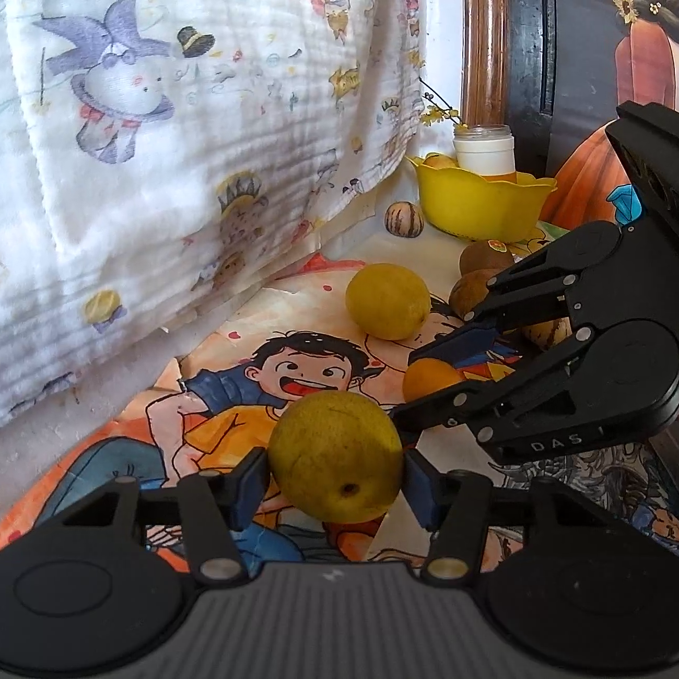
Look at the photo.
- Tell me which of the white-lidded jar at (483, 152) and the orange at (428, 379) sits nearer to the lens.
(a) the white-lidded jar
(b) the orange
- (b) the orange
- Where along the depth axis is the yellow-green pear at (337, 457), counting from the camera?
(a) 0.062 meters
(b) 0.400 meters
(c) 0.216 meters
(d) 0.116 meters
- (d) 0.116 meters
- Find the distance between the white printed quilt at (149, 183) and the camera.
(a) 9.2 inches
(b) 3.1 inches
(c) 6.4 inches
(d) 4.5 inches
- (d) 4.5 inches
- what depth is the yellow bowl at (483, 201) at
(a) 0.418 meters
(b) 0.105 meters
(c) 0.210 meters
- (a) 0.418 meters
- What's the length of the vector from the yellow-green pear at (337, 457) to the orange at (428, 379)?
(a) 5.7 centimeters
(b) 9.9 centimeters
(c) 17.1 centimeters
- (b) 9.9 centimeters
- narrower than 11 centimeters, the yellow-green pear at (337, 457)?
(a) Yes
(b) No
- (a) Yes
